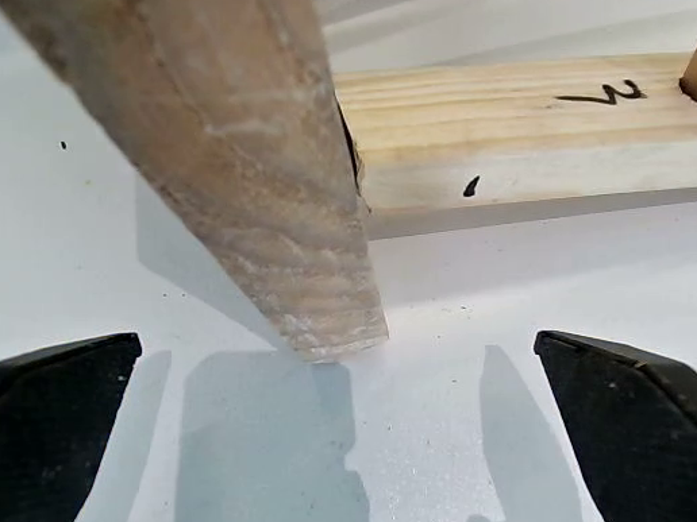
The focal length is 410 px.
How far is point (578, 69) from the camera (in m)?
0.119
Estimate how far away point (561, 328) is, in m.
0.127
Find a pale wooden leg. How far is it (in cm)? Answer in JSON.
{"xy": [201, 74], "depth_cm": 4.8}
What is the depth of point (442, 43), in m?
0.186
